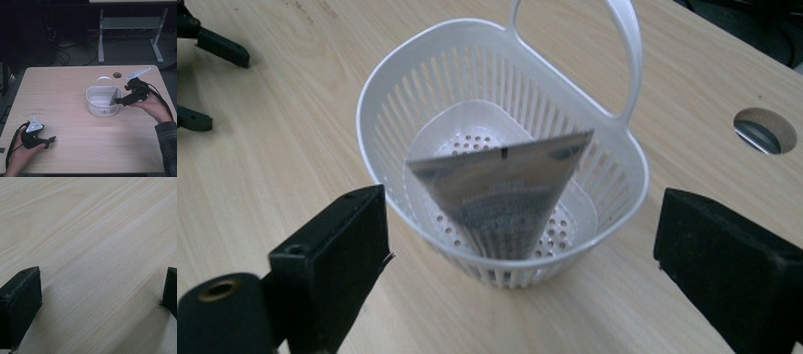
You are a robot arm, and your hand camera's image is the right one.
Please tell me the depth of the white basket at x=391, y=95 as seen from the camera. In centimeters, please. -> Depth: 20 cm.
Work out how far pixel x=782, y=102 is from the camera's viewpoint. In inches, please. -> It's about 11 in away.
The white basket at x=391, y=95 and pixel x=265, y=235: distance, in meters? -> About 0.16 m.
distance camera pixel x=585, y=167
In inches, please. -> The depth is 8 in.
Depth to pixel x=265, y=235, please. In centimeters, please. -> Close to 25 cm.
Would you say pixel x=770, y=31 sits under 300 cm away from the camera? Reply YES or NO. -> YES
